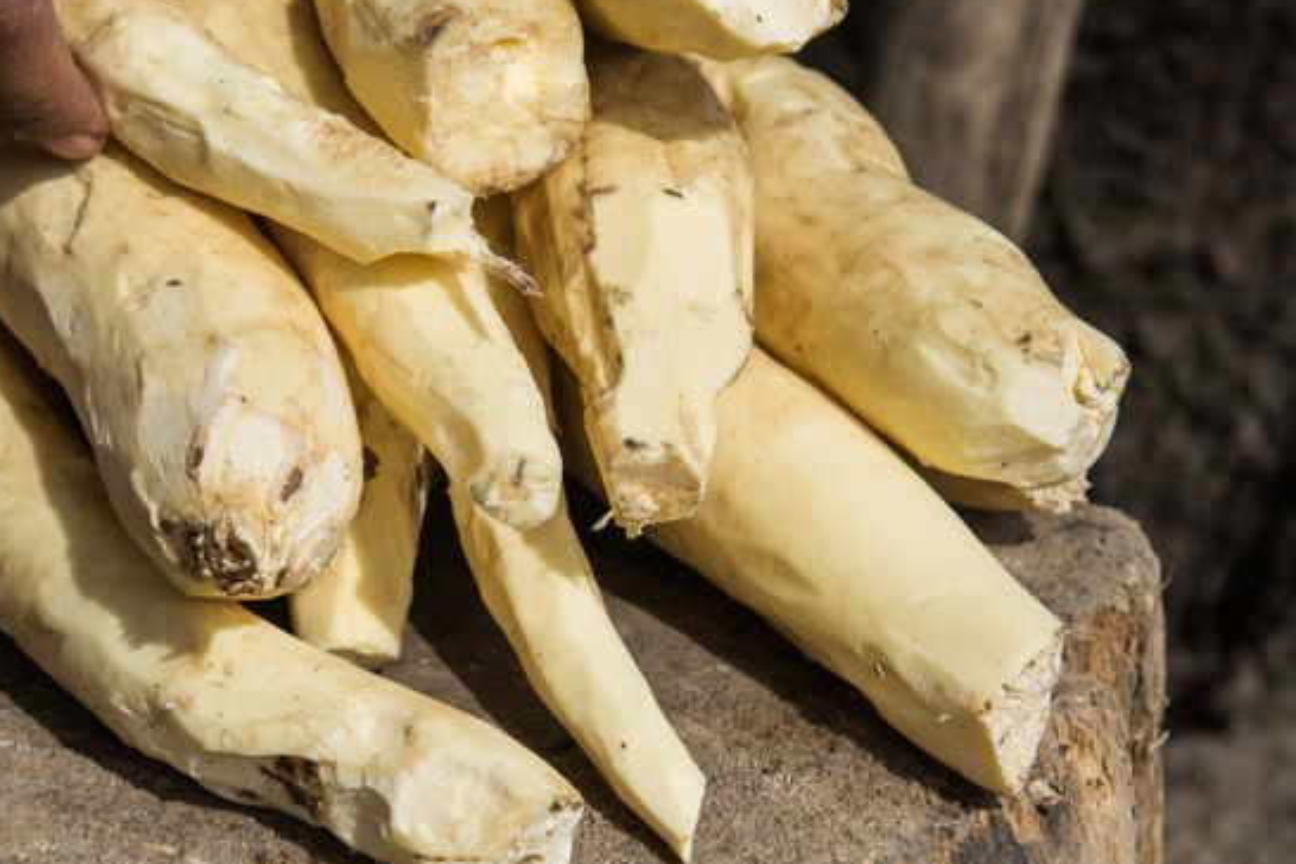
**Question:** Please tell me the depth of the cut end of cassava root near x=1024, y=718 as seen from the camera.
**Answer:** 17.3 inches.

